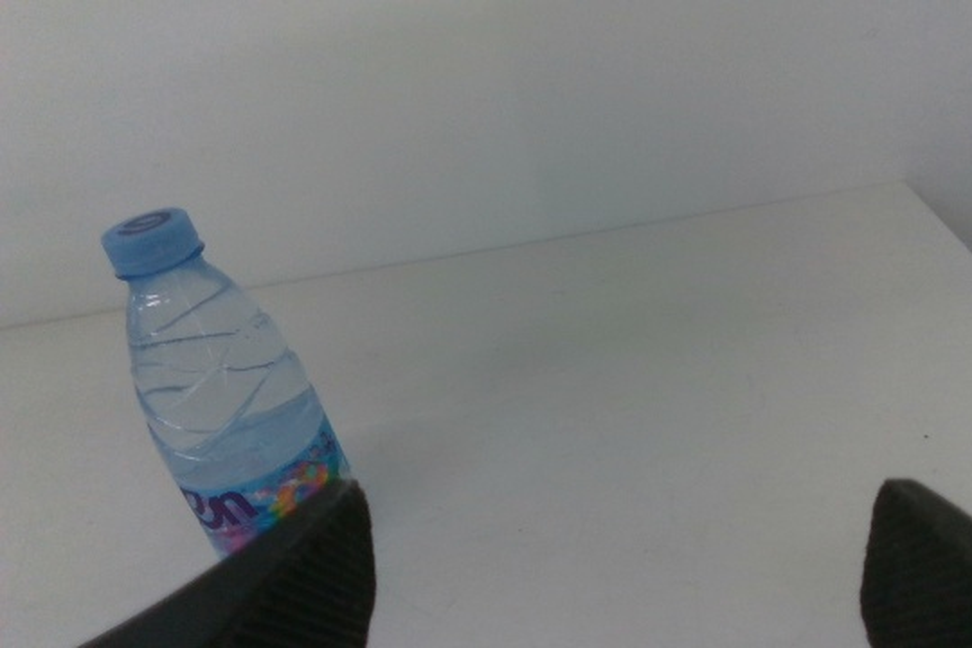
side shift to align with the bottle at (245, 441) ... 0.14 m to the left
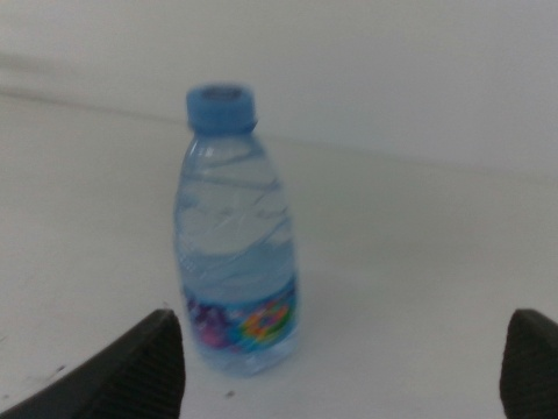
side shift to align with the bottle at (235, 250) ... 0.05 m to the left
